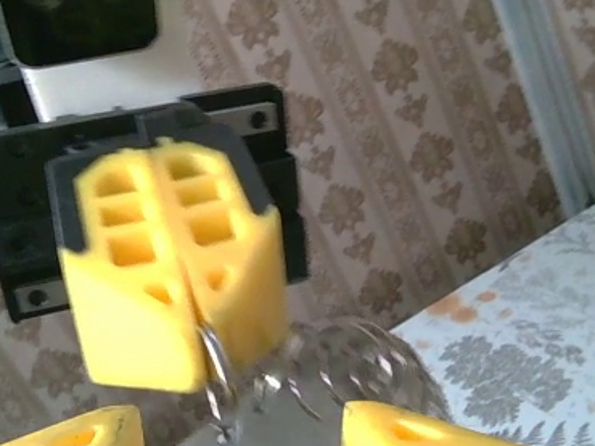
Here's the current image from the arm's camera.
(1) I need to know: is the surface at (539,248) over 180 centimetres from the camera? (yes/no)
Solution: No.
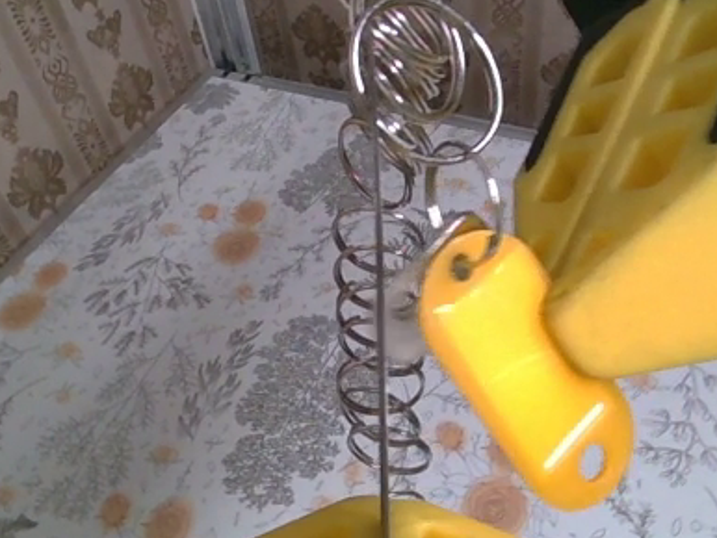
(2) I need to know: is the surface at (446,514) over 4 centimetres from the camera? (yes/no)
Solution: Yes.
